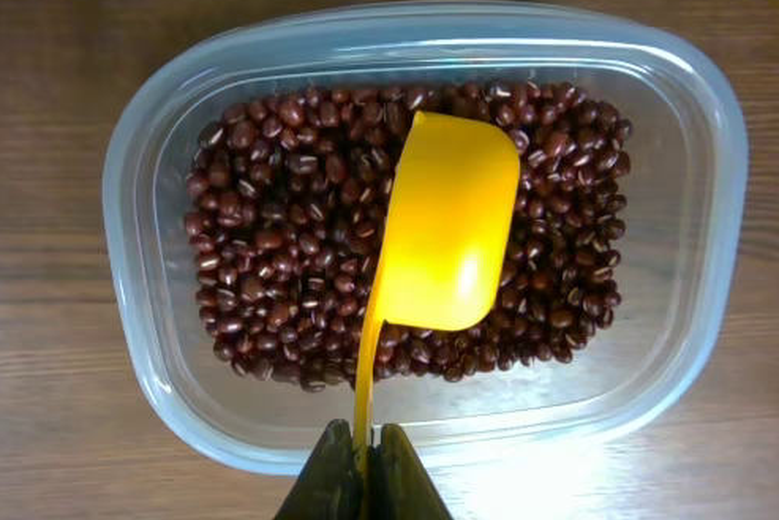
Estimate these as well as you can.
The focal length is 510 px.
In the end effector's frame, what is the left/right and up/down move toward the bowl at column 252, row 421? 5.2 cm to the left and 8.4 cm down.
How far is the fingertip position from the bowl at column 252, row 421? Approximately 14.0 cm.
